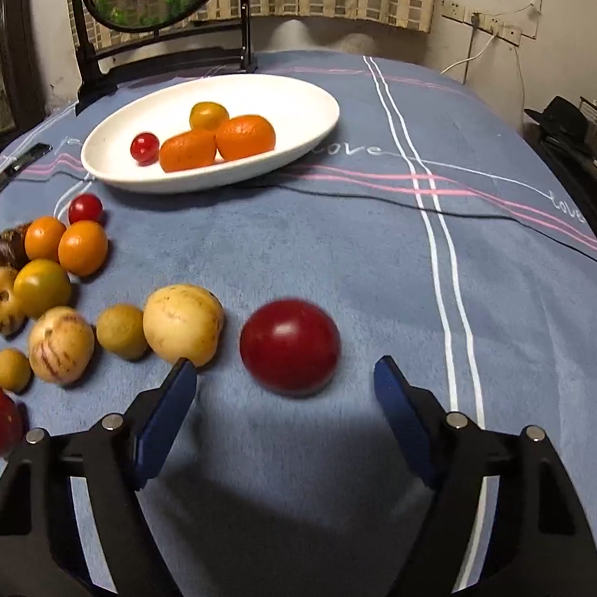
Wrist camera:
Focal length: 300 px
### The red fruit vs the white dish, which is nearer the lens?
The red fruit

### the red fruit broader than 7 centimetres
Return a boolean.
False

